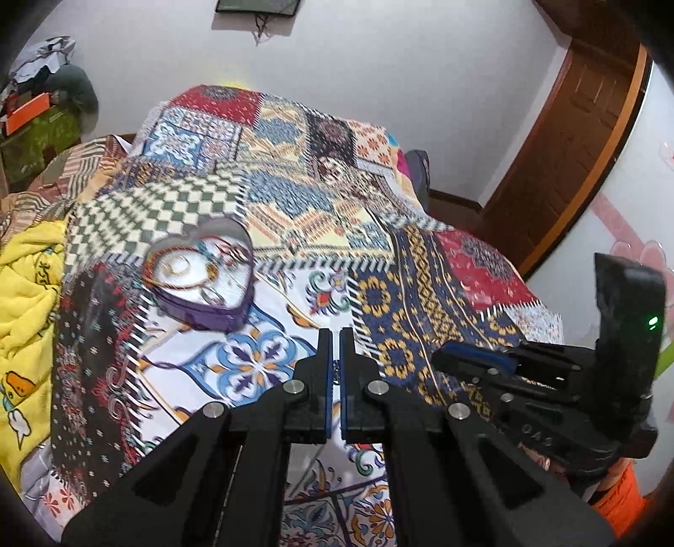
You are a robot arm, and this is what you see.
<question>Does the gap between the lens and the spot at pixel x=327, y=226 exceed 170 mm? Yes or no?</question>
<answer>Yes</answer>
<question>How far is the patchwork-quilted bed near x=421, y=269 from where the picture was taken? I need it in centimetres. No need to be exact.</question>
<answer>Roughly 31 cm</answer>
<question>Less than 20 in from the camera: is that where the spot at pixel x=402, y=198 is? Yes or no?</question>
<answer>No</answer>
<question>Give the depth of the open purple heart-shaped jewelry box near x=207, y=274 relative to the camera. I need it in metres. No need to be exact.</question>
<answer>Roughly 0.19 m</answer>
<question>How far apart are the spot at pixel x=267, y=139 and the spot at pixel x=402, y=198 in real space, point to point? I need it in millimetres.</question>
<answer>Roughly 372 mm</answer>
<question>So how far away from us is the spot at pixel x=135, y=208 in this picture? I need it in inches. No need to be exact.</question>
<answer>Roughly 9 in</answer>
